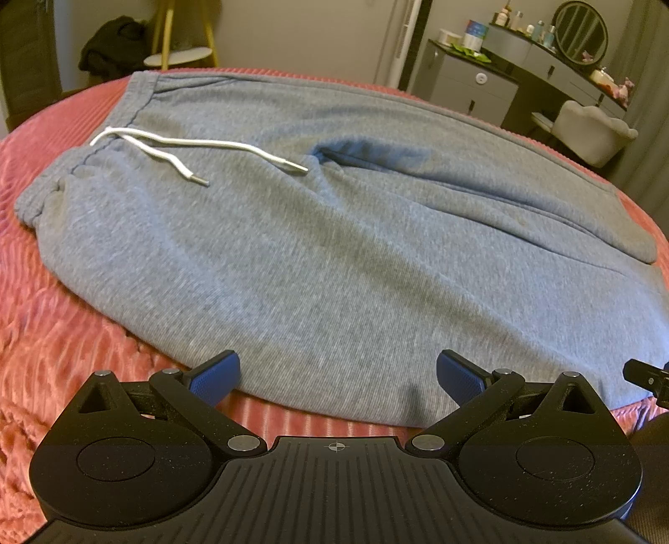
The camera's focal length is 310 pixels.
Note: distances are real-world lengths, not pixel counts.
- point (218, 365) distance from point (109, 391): 4.5 centimeters
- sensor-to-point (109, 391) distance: 6.9 centimeters
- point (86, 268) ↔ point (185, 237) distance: 7.5 centimeters
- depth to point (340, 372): 15.7 centimeters
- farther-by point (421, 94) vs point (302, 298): 108.8 centimeters
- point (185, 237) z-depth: 19.7 centimeters
